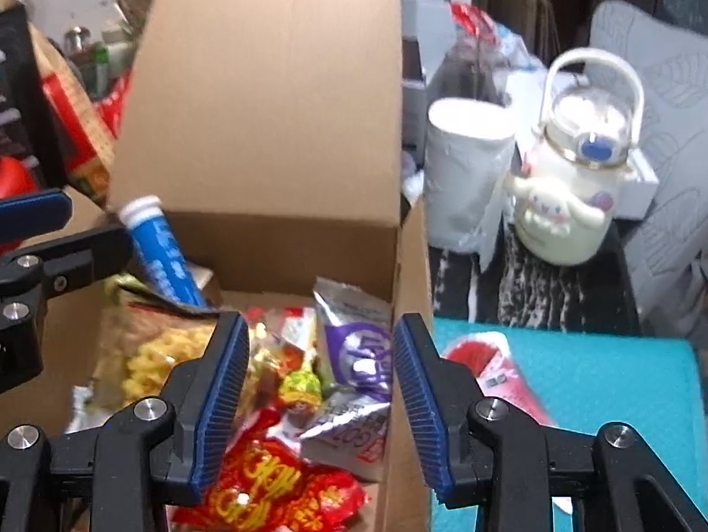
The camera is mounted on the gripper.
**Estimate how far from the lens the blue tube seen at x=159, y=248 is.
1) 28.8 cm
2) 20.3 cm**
1

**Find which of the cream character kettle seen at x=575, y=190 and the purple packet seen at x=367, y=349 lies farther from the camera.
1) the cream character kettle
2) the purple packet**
1

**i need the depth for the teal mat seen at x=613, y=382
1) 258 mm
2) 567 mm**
1

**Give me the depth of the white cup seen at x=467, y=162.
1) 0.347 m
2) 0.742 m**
1

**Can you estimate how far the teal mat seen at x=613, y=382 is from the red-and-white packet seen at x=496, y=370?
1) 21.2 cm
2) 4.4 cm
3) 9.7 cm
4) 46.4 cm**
3

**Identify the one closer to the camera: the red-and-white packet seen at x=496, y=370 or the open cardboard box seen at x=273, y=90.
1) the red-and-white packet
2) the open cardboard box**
1

